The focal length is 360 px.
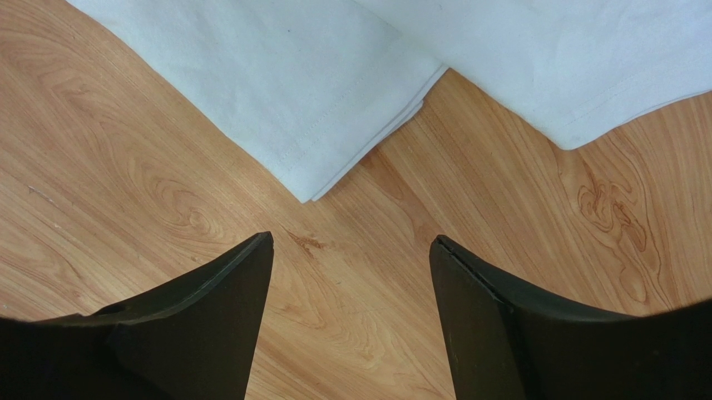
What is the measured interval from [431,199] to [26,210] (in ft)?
0.738

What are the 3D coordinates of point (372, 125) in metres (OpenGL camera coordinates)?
(0.011, 0.037, -0.181)

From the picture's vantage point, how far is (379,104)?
0.179 metres

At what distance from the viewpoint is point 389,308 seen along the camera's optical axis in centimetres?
25.0

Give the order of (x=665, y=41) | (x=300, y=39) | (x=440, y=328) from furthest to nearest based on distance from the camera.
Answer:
(x=440, y=328)
(x=665, y=41)
(x=300, y=39)

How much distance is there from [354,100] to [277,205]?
0.074 metres

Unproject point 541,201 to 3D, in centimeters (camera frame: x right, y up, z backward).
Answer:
(12.1, -0.2, -22.7)

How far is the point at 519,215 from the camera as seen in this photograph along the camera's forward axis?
22.9cm

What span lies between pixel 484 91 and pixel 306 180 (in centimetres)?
10.3

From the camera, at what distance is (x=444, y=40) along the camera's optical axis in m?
0.169

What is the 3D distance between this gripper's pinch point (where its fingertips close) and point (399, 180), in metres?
0.071

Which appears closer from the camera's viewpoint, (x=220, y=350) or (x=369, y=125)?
(x=220, y=350)

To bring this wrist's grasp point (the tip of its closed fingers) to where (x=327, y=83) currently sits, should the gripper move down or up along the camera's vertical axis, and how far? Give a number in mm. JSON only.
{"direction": "up", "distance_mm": 73}

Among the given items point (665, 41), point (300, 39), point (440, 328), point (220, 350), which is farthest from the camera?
point (440, 328)

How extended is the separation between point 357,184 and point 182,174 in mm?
95

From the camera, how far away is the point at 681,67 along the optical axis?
0.650 feet

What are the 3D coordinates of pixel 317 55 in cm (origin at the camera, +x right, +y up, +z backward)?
(-1.6, 6.8, -16.8)

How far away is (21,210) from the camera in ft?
0.627

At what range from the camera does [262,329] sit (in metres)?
0.245

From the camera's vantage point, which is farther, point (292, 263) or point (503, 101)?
point (292, 263)

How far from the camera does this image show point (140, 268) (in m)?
0.214

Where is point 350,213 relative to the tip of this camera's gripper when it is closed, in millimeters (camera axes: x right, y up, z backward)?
(0, 9, -65)

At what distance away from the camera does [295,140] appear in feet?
0.594

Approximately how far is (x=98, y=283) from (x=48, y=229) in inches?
1.63

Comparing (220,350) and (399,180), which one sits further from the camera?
(399,180)

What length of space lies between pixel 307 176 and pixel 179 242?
8.9 cm

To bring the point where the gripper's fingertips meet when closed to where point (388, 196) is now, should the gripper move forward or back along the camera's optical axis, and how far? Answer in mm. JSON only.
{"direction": "forward", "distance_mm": 63}
